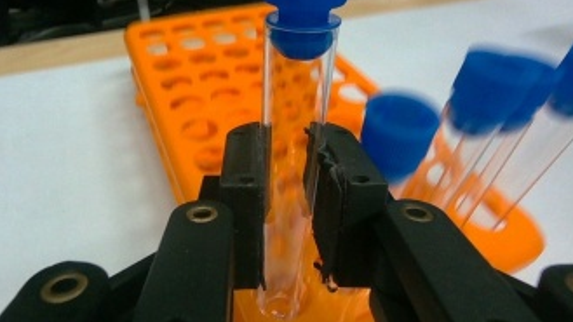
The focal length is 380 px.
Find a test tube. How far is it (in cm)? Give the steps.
Pixel: (401, 119)
Opposite edges: (378, 165), (413, 94)
Span in pixels = √((413 - 378)² + (165 - 94)²) = 79 px
Real span ≈ 1.6 cm
Depth = focal length · real span / span in pixels = 380 · 1.6 / 79 = 7.7 cm
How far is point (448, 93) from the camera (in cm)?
30.4
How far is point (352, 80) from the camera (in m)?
0.22
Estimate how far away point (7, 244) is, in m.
0.19
